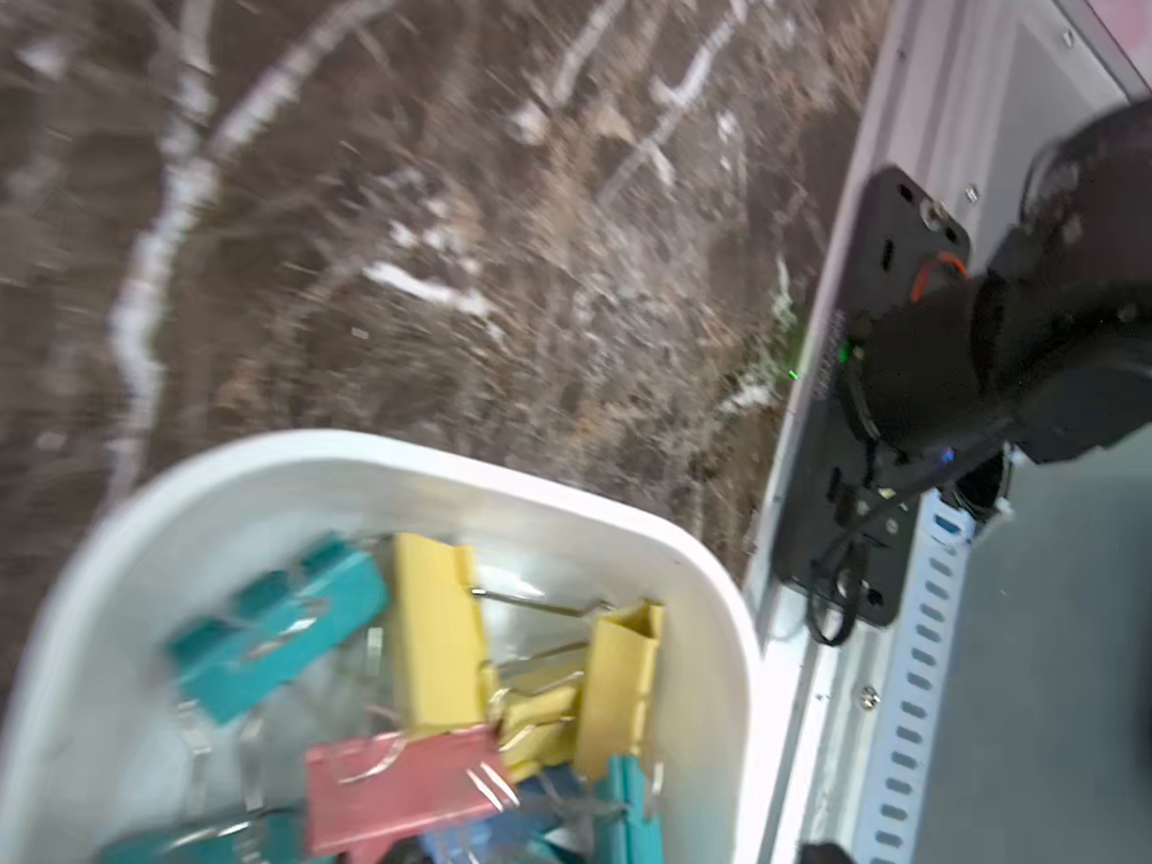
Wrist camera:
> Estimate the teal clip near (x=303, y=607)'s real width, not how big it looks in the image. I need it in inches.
1.0 inches
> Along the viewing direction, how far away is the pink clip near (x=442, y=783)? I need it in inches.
6.7 inches
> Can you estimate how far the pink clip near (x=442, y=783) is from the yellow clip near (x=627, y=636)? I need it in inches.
2.5 inches
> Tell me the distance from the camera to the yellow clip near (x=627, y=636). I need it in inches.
7.7 inches
